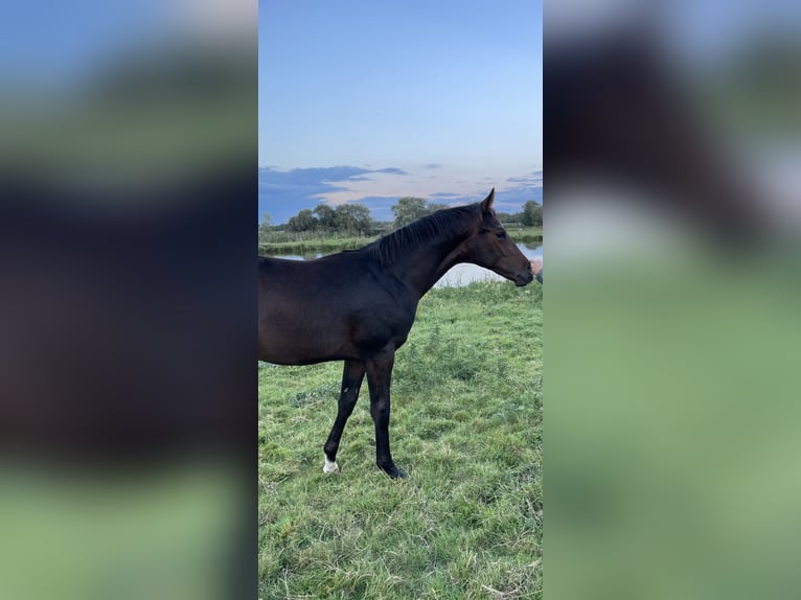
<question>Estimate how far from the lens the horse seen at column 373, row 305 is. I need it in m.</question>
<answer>3.83 metres</answer>
